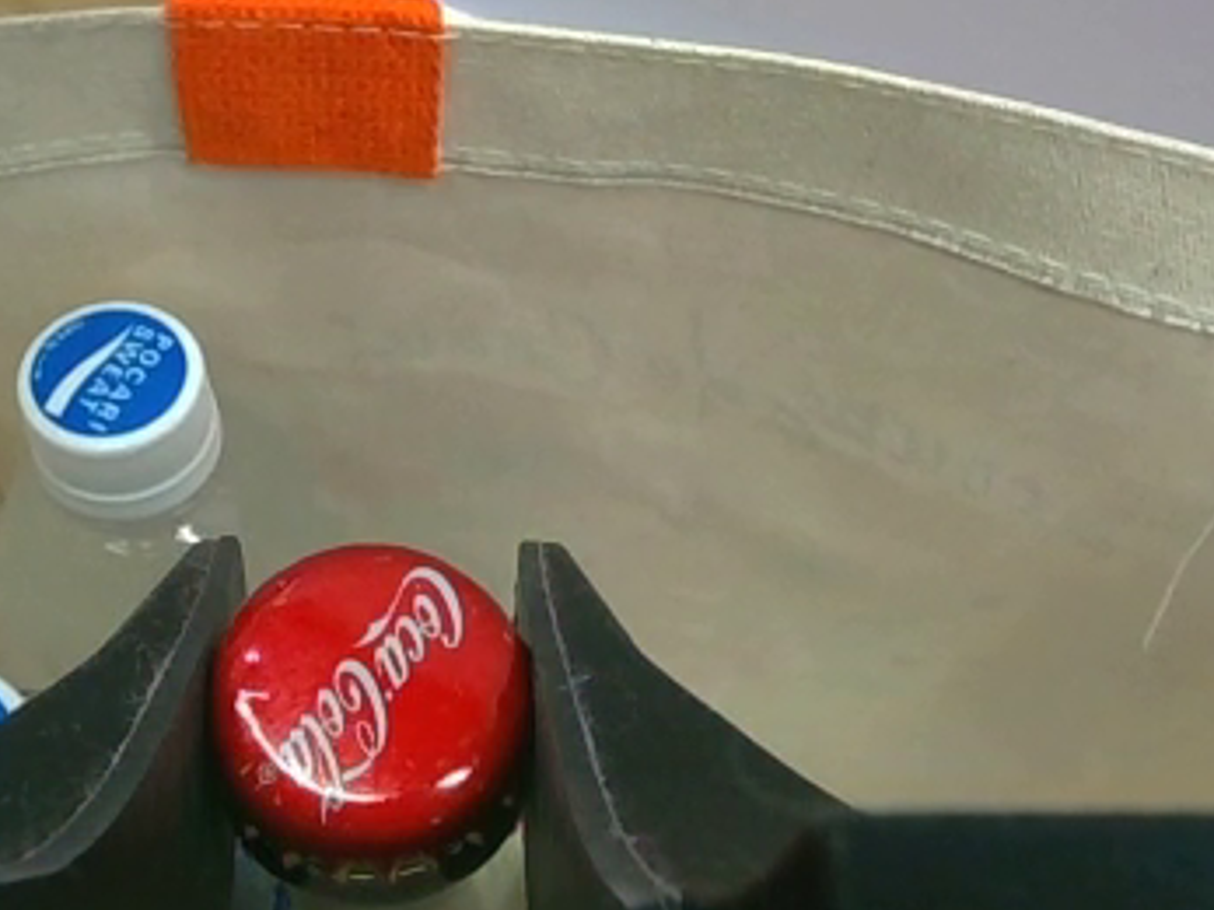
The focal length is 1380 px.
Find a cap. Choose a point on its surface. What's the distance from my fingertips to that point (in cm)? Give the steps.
Where the fingertips would meet: pixel (383, 578), depth ~ 14.9 cm
Cap: pixel (117, 390), depth ~ 21.1 cm
Ahead = object depth - fingertip depth = 21.1 - 14.9 = 6.2 cm
Right of the fingertips ~ -4.3 cm
Down from the fingertips ~ -2.1 cm
Straight-line distance = sqrt(ahead**2 + right**2 + down**2) = sqrt(6.2**2 + (-4.3)**2 + (-2.1)**2) = 7.8 cm
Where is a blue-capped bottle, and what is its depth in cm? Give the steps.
Location: (117, 495)
Opposite edges: (15, 485), (240, 519)
Span in the image = sqrt((240 - 15)**2 + (519 - 485)**2) = 228 px
Physical span ~ 3.7 cm
Depth = focal length * physical span / span in the image = 1380 * 3.7 / 228 = 22.4 cm
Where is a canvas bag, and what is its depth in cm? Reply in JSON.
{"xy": [1054, 460], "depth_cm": 23.4}
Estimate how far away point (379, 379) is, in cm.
25.9
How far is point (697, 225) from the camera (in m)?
0.217
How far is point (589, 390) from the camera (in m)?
0.253
